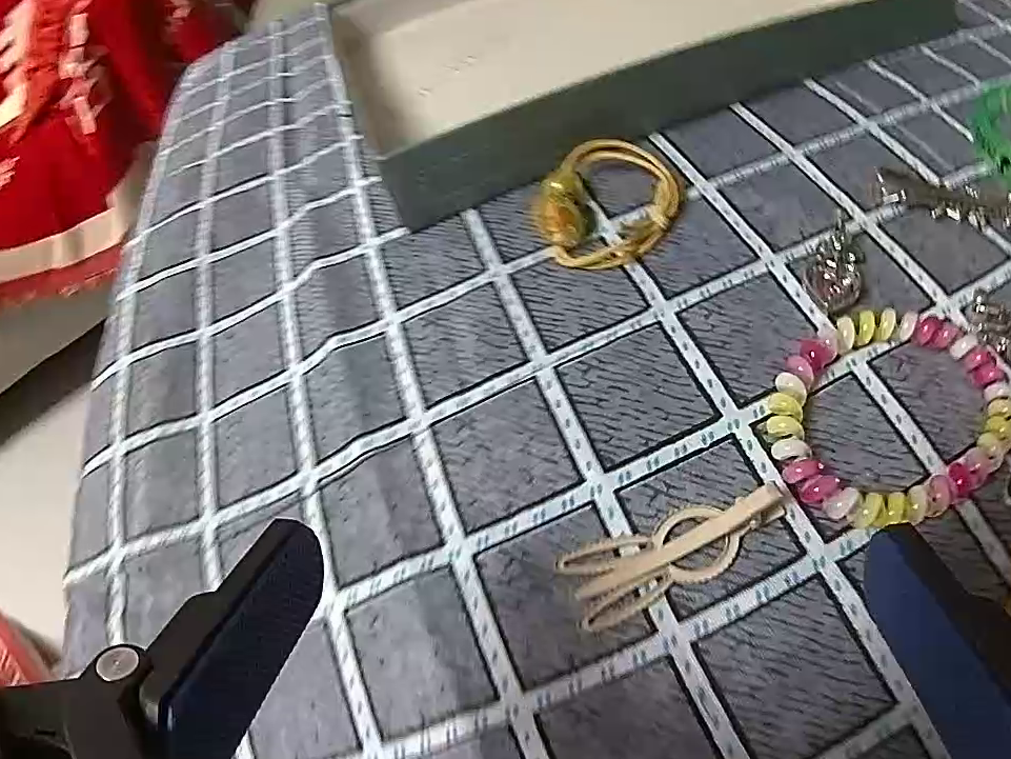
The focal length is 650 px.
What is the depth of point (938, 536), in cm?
13.7
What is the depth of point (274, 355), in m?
0.208
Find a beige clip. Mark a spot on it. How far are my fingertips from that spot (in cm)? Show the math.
Where the fingertips would meet: at (589, 508), depth ≈ 13.1 cm
Beige clip: at (632, 572), depth ≈ 14.4 cm
Ahead = object depth - fingertip depth = 14.4 - 13.1 = 1.3 cm
Right of the fingertips ≈ 1.0 cm
Down from the fingertips ≈ 1.9 cm
Total distance = √(ahead² + right² + down²) = √(1.3² + 1.0² + 1.9²) = 2.5 cm
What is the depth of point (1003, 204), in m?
0.197
